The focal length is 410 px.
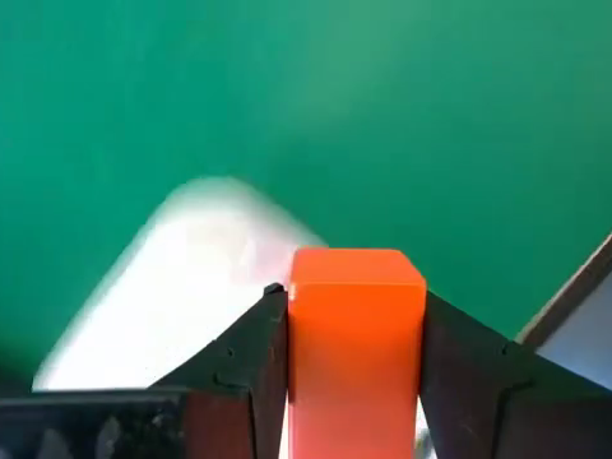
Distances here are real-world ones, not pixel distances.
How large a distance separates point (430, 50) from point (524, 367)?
0.220 metres

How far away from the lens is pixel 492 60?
0.812ft

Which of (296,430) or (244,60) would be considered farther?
(244,60)

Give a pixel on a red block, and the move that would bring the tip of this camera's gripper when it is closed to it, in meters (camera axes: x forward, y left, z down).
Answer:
[356, 334], offset (-0.022, 0.001, 0.002)

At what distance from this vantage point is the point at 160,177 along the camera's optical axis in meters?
0.234

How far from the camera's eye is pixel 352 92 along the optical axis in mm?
239

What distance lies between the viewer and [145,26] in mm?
214

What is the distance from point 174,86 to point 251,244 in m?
0.099

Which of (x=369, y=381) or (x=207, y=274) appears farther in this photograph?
(x=207, y=274)

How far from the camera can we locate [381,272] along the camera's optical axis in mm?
92

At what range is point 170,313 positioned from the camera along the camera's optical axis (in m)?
0.255

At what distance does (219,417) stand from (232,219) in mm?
204

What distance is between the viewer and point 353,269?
0.094m

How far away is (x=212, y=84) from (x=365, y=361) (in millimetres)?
186

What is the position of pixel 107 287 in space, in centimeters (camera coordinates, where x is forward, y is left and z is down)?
(24.6, 11.8, 3.5)

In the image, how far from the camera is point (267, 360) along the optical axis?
6.9 centimetres

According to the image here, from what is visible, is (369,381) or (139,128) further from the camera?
(139,128)

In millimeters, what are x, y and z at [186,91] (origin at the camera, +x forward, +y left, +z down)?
(225, 65, -75)
